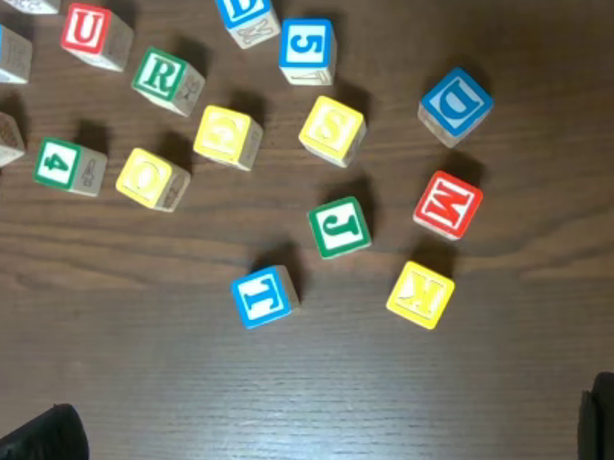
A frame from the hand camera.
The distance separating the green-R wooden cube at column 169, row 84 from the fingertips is 270 millimetres.
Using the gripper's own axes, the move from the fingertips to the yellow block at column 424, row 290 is 58 millimetres right, 66 millimetres down and 175 millimetres forward.
